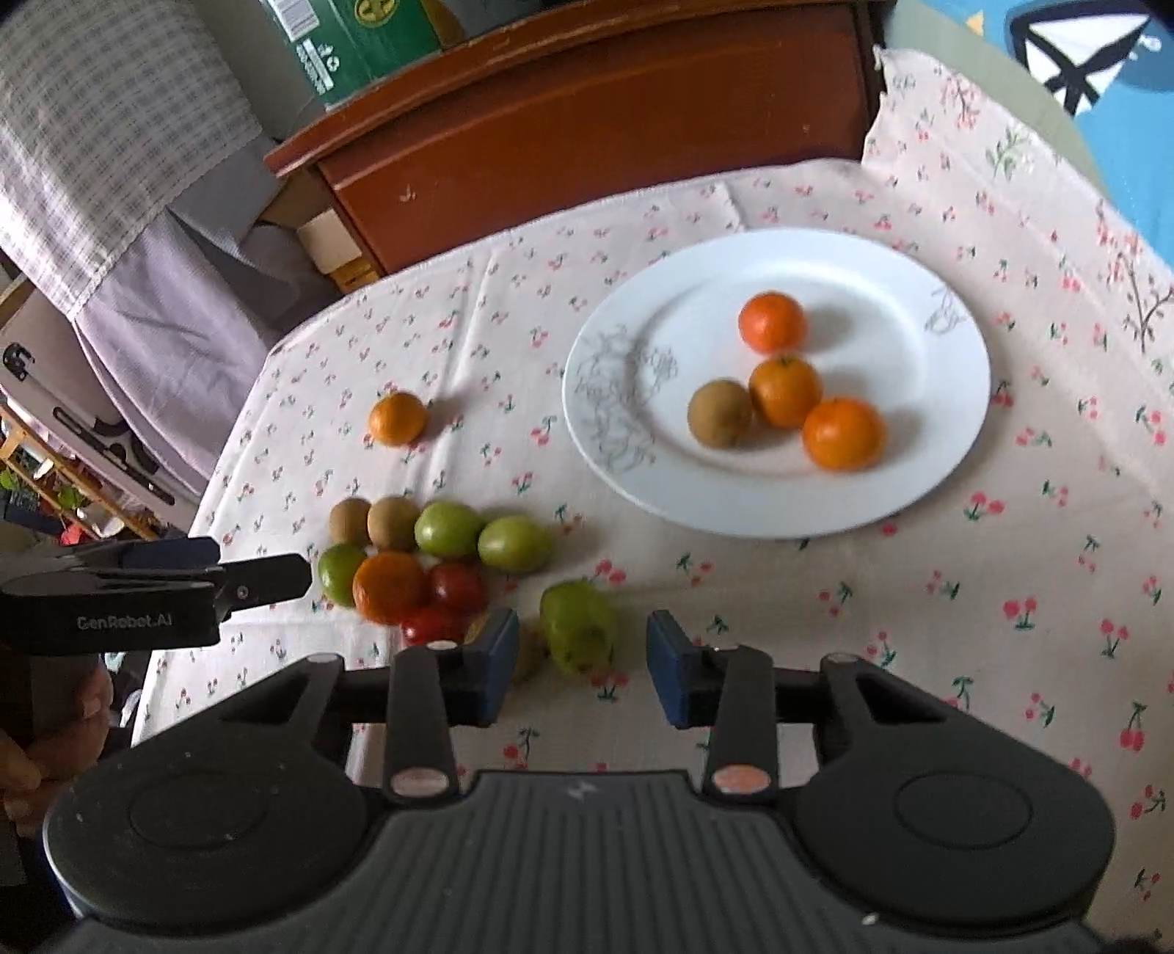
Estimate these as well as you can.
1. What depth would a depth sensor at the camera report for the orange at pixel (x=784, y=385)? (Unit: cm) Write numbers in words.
Twenty centimetres.
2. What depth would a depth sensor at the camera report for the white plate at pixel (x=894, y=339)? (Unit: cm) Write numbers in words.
Twenty-two centimetres.
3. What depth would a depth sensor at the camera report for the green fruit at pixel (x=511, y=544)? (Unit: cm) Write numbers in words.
Twenty-two centimetres.
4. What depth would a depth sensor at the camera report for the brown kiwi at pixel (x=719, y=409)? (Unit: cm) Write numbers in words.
Twenty-one centimetres.
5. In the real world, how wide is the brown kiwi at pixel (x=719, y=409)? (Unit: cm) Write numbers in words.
Three centimetres.
